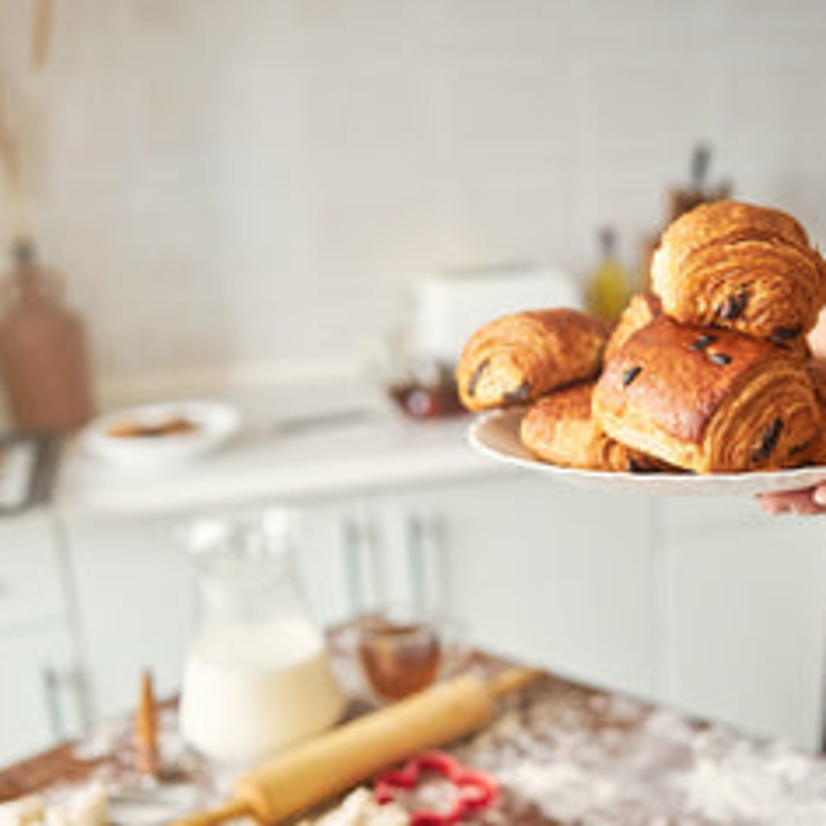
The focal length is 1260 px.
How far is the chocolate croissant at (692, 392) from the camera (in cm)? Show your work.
Opposite edges: (596, 381), (818, 435)
Real size ≈ 15.6 cm
Apparent size = √((818 - 596)² + (435 - 381)²) = 228 px
Depth = focal length × real size / apparent size = 1260 × 15.6 / 228 = 86.2 cm
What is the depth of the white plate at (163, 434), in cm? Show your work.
Opposite edges: (82, 441), (243, 423)
Real size ≈ 27.1 cm
Apparent size = √((243 - 82)² + (441 - 423)²) = 162 px
Depth = focal length × real size / apparent size = 1260 × 27.1 / 162 = 210.8 cm
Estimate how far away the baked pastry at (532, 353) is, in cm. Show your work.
Opposite edges: (454, 370), (608, 339)
Real size ≈ 12.2 cm
Apparent size = √((608 - 454)² + (370 - 339)²) = 157 px
Depth = focal length × real size / apparent size = 1260 × 12.2 / 157 = 97.9 cm
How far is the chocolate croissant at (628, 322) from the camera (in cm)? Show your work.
Opposite edges: (603, 358), (660, 304)
Real size ≈ 5.9 cm
Apparent size = √((660 - 603)² + (358 - 304)²) = 79 px
Depth = focal length × real size / apparent size = 1260 × 5.9 / 79 = 94.1 cm
